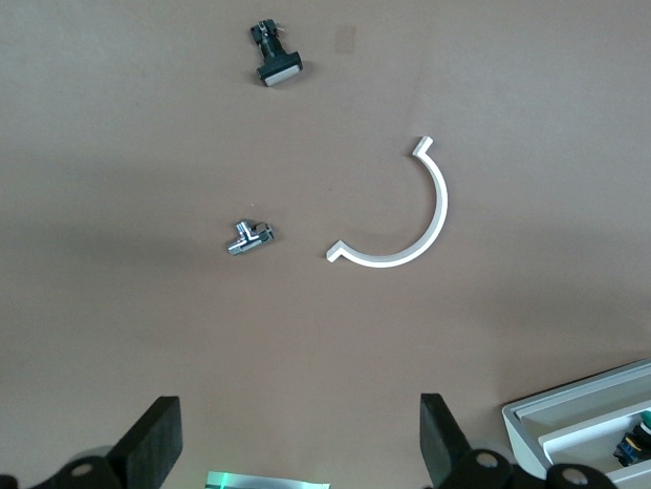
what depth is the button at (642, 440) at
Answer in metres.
0.515 m

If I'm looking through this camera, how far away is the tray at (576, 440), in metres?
0.527 m

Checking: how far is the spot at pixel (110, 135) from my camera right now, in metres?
0.484 m

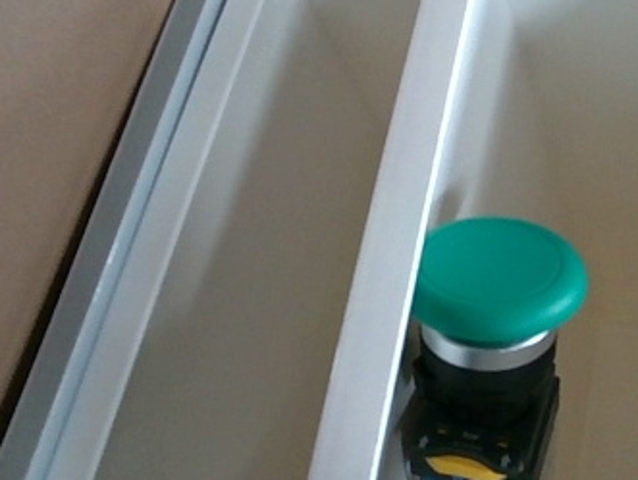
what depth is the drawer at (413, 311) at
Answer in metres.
0.147 m

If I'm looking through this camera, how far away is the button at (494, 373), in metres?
0.146 m

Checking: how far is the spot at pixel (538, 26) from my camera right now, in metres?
0.220 m

